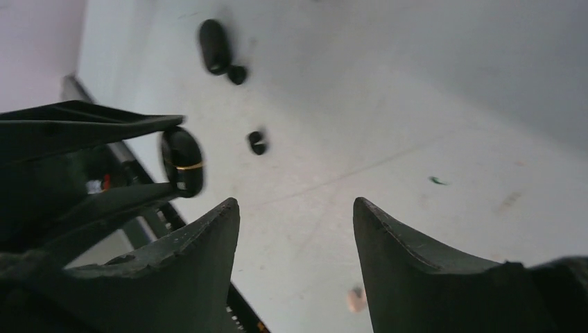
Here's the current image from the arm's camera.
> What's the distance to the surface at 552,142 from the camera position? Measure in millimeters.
182 mm
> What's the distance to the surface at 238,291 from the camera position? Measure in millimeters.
377 mm
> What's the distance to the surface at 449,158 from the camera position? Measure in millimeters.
218 mm
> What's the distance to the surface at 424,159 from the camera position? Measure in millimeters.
228 mm
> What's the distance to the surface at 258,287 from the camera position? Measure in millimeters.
351 mm
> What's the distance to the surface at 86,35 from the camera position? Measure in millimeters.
622 mm
